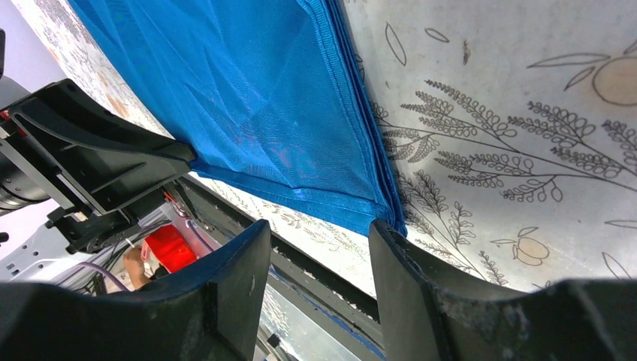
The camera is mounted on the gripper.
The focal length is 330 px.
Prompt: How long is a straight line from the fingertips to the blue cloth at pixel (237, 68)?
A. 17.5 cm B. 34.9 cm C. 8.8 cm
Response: C.

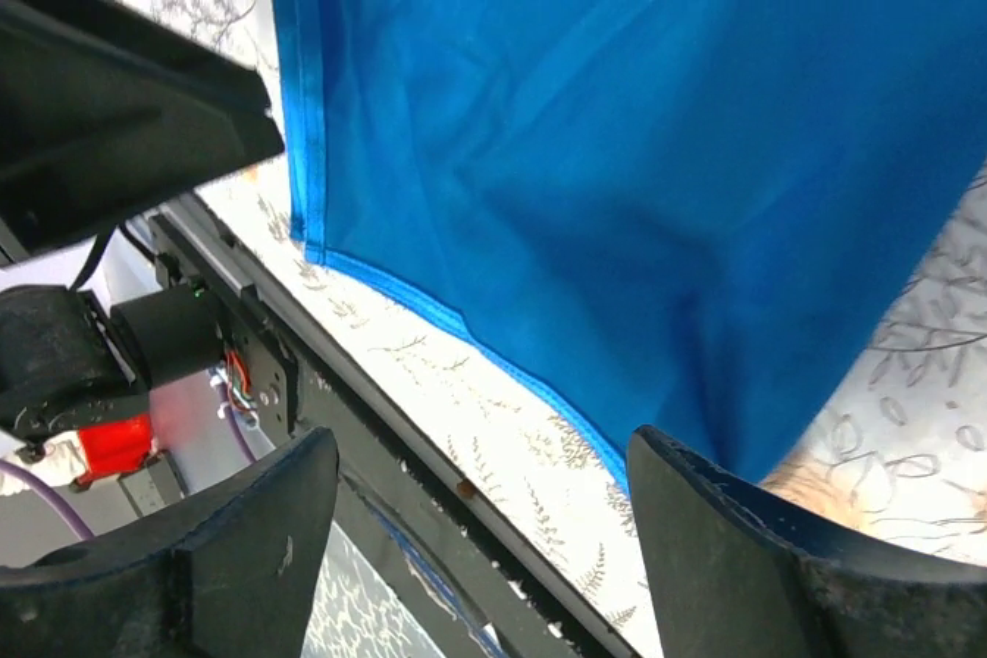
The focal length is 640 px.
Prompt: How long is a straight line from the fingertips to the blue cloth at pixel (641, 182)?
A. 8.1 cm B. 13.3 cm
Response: A.

